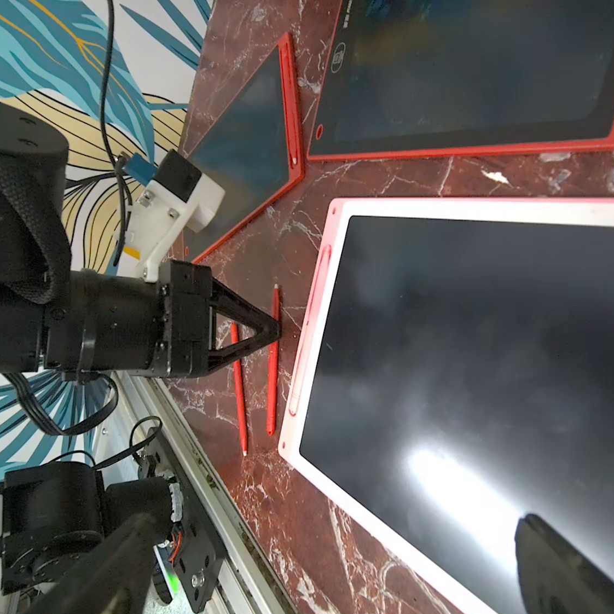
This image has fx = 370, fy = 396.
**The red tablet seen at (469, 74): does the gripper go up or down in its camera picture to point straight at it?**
Move the hand up.

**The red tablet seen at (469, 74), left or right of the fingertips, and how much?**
I'd say 7.5 centimetres right.

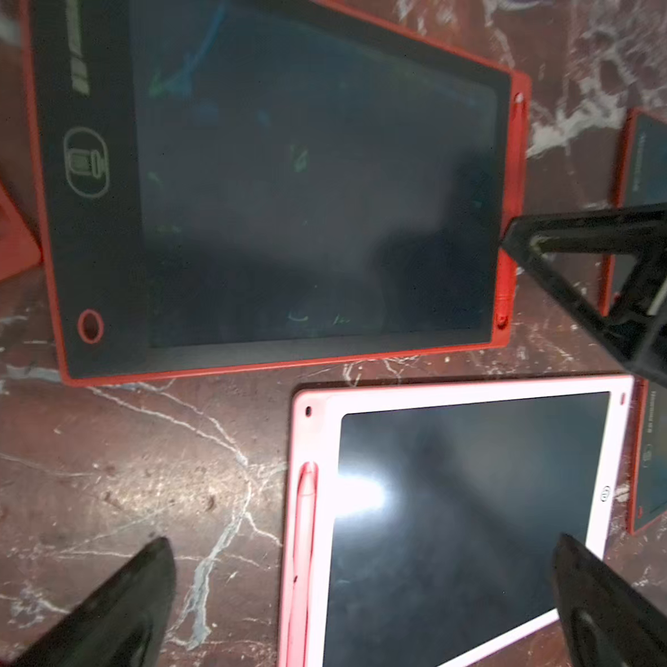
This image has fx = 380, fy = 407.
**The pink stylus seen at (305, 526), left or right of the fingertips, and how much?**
I'd say 2.7 centimetres left.

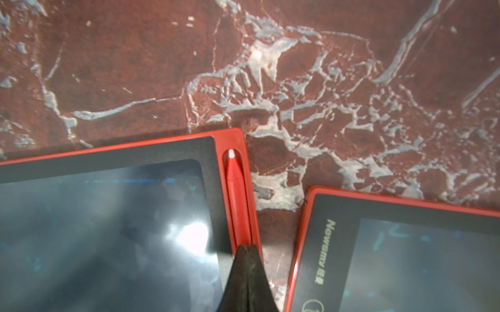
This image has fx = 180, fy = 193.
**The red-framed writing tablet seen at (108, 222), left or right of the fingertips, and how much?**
I'd say 7.9 centimetres left.

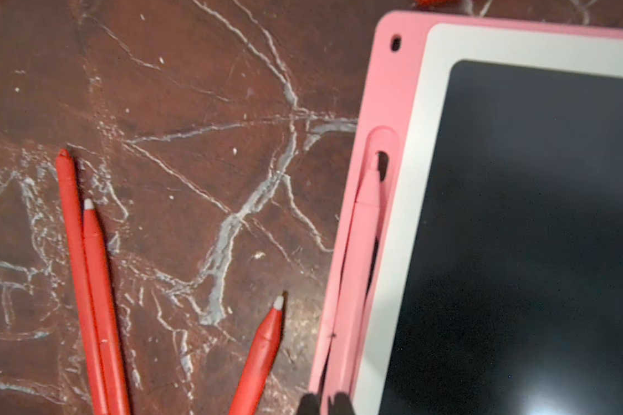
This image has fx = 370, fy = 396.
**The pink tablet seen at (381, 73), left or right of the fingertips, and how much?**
I'd say 1.7 centimetres right.

